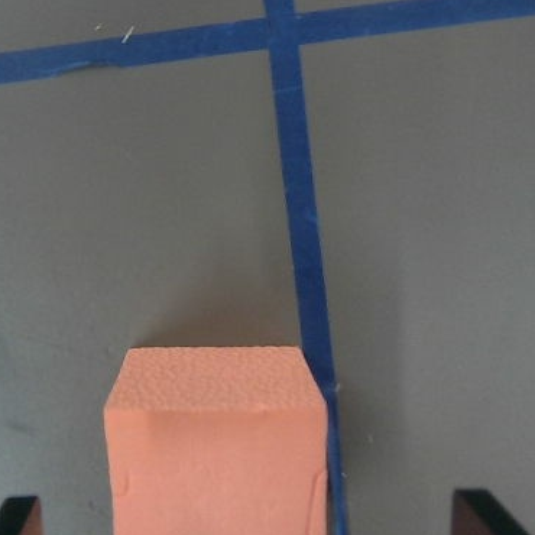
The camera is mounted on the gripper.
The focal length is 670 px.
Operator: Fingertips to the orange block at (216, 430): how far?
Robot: 0.8 inches.
